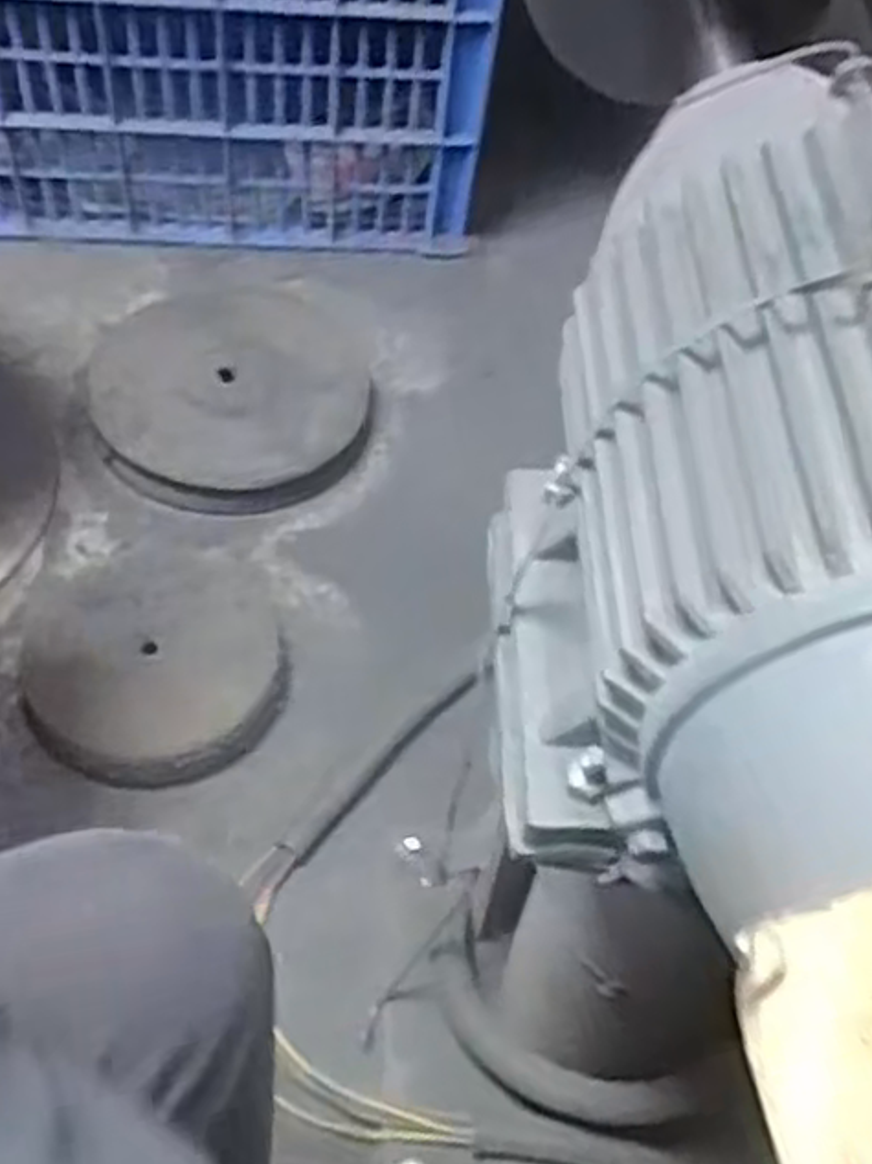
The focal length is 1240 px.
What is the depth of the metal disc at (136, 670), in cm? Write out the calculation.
Edge pixels: (18, 673), (289, 673)
True size ~ 24.0 cm
Apparent size = 289 - 18 = 271 px
Depth = focal length * true size / apparent size = 1240 * 24.0 / 271 = 109.8 cm
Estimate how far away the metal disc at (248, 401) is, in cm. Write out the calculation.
Edge pixels: (85, 399), (374, 399)
True size ~ 30.0 cm
Apparent size = 374 - 85 = 289 px
Depth = focal length * true size / apparent size = 1240 * 30.0 / 289 = 128.7 cm
